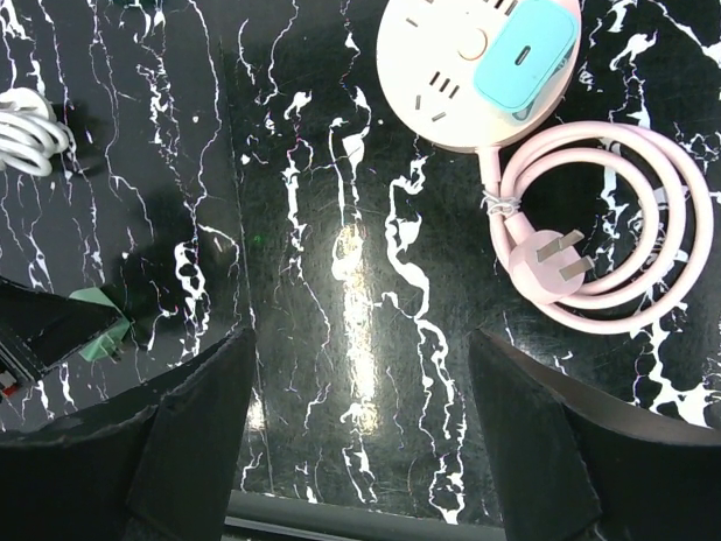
true distance point (201, 156) to point (230, 142): 0.03 m
point (113, 341) distance to camera: 0.37 m
teal plug in frame: Yep
dist the round pink socket strip at (455, 54) to point (270, 522): 0.36 m
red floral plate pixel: Red floral plate not visible
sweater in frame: Nope
